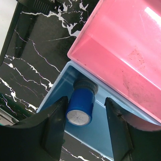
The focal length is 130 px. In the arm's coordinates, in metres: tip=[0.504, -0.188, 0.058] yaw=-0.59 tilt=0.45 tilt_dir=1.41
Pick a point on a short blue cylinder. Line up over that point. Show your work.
Short blue cylinder: at (80, 106)
Where the gripper would land: (86, 98)
Offset right in the picture ≈ 0.000 m
Offset up in the picture ≈ 0.012 m (measured parallel to the ground, though from here the point appears below the landing spot)
Picture right, in the arm's axes = (cos(yaw), sin(yaw)) = (cos(-0.59), sin(-0.59)) = (0.831, -0.556)
Picture up, in the arm's axes = (-sin(yaw), cos(yaw)) = (0.556, 0.831)
Move = offset right × picture right + offset up × picture up = 0.000 × (0.831, -0.556) + 0.012 × (0.556, 0.831) = (0.007, 0.010) m
Target = tip + move = (0.504, -0.188) + (0.007, 0.010) = (0.511, -0.178) m
Length of the move = √(0.007² + 0.010²) = 0.012 m
Lined up before the move (within 0.02 m)? 0.012 < 0.02, so yes
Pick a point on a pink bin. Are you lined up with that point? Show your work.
Pink bin: at (139, 57)
Where the gripper would land: (86, 98)
Offset right in the picture ≈ 0.054 m
Offset up in the picture ≈ 0.043 m
Picture right, in the arm's axes = (cos(yaw), sin(yaw)) = (cos(-0.59), sin(-0.59)) = (0.831, -0.556)
Picture up, in the arm's axes = (-sin(yaw), cos(yaw)) = (0.556, 0.831)
Move = offset right × picture right + offset up × picture up = 0.054 × (0.831, -0.556) + 0.043 × (0.556, 0.831) = (0.069, 0.006) m
Target = tip + move = (0.504, -0.188) + (0.069, 0.006) = (0.573, -0.182) m
Length of the move = √(0.069² + 0.006²) = 0.069 m
Lined up (within 0.02 m)? 0.069 ≥ 0.02, so no
